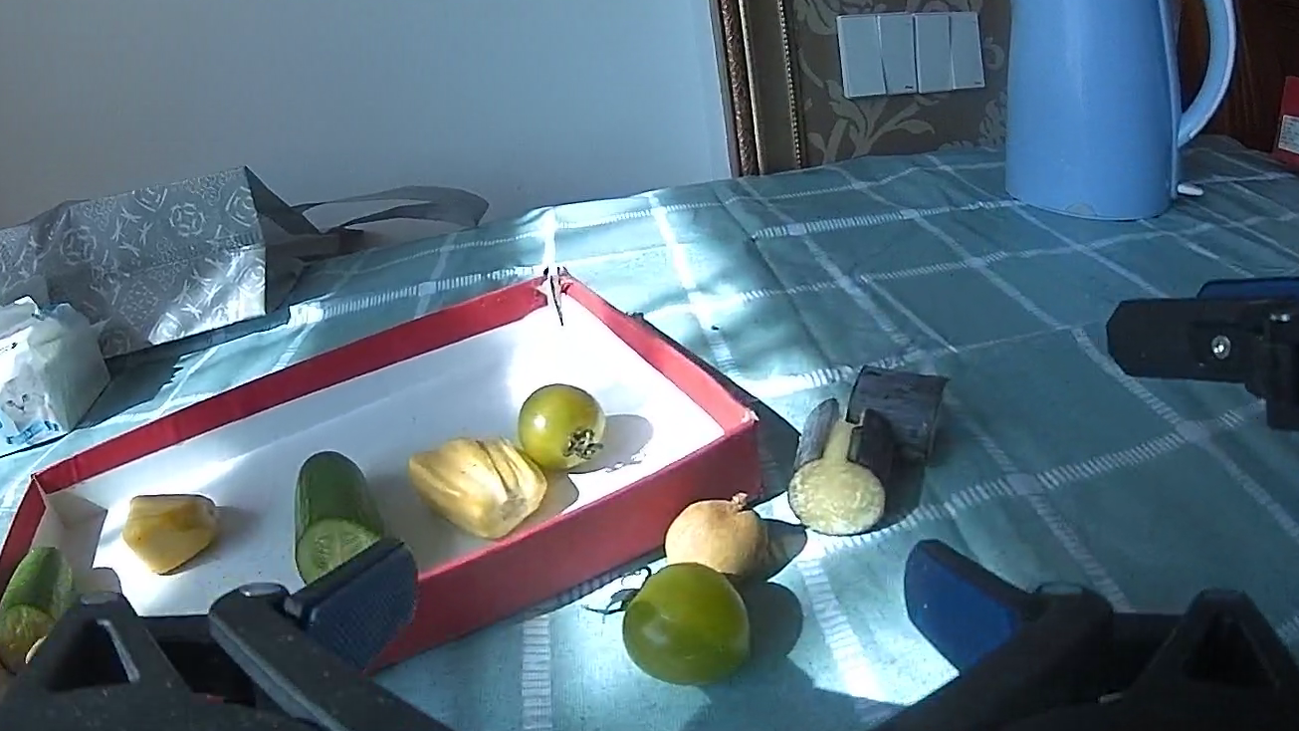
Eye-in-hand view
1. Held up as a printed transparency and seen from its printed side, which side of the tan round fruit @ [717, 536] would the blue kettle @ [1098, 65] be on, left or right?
right
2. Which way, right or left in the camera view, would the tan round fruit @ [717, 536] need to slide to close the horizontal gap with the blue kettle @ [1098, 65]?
right
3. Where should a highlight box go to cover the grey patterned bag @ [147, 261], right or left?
left
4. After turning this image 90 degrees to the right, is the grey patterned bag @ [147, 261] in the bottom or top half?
top
